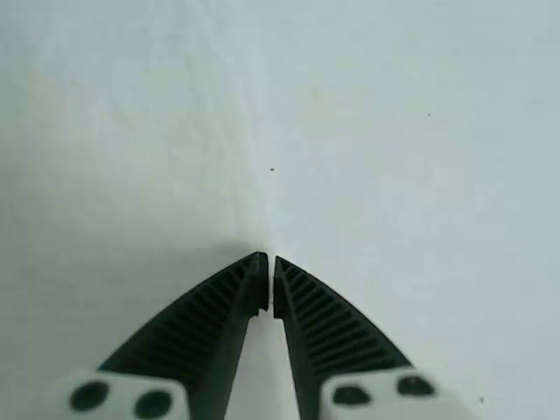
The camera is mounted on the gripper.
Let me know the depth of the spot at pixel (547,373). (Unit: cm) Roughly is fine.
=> 15 cm
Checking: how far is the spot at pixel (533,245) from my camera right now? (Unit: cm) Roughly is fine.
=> 15 cm
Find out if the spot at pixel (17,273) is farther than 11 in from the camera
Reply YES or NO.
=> NO
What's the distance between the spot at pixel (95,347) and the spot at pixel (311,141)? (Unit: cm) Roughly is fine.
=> 10 cm
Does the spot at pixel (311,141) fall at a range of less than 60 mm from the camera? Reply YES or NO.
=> NO
